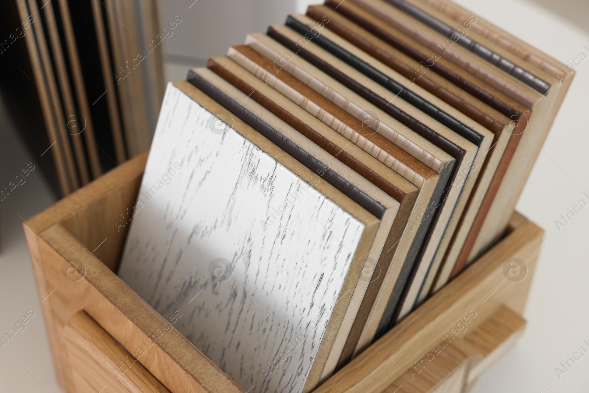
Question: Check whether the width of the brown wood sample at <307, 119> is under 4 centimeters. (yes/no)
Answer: no

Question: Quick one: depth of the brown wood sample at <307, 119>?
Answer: Roughly 34 centimeters.

